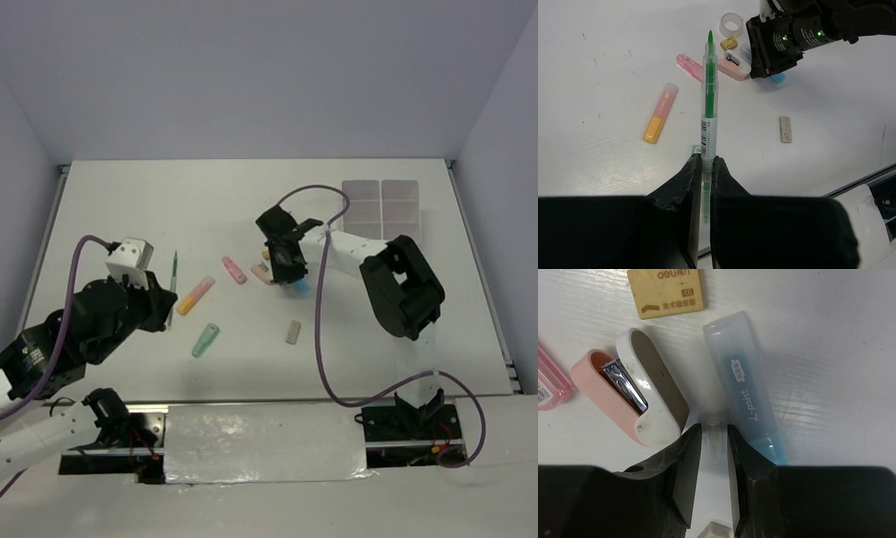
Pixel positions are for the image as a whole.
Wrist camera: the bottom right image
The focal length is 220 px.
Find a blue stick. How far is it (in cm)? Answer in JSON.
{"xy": [745, 389], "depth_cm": 12.0}
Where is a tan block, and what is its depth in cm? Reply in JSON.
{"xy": [665, 291], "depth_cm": 10.2}
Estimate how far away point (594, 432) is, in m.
0.15
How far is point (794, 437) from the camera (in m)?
0.15
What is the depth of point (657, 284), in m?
0.10
